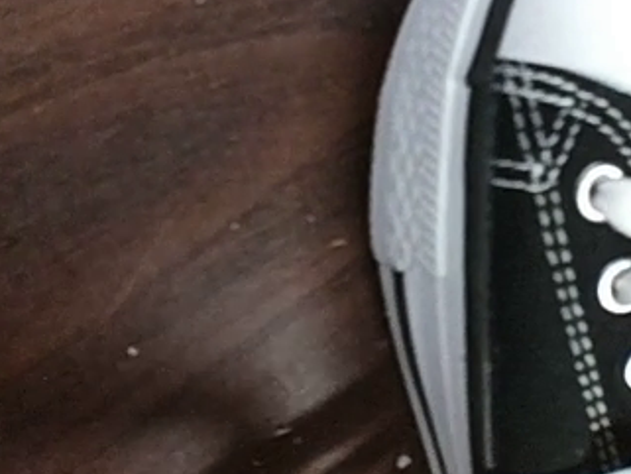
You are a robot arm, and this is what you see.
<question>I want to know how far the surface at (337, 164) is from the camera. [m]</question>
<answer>0.12 metres</answer>
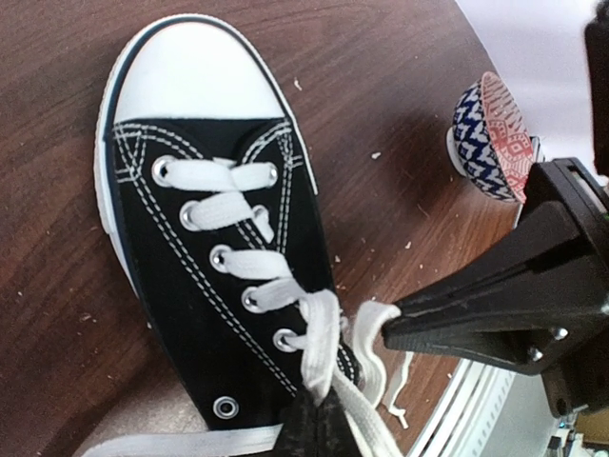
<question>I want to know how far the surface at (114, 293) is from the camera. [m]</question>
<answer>0.11 metres</answer>
